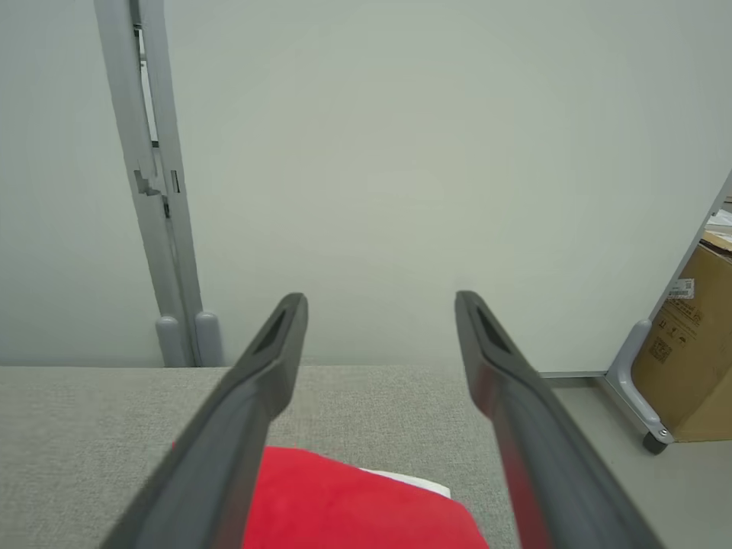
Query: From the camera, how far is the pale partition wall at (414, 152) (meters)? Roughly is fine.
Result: 0.50m
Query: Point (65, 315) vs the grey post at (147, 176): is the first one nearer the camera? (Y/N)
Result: N
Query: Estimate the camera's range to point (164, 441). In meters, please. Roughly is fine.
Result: 0.30m
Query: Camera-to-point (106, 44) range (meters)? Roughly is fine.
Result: 0.42m
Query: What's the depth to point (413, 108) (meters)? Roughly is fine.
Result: 0.48m
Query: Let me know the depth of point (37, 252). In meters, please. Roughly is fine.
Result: 0.53m
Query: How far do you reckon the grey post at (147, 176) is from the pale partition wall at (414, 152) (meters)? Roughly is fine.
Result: 0.36m
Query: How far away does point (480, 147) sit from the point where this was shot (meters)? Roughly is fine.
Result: 0.49m
